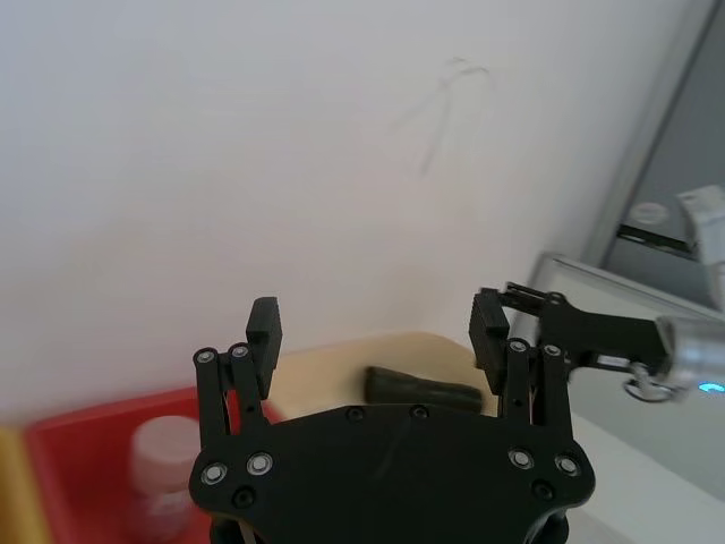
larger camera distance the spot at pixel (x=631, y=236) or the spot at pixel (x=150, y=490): the spot at pixel (x=631, y=236)
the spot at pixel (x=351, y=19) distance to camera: 0.388 m
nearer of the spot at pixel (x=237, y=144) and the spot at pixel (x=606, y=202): the spot at pixel (x=237, y=144)
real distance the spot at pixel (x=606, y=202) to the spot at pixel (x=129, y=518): 1.094 m
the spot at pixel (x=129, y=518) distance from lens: 0.352 m
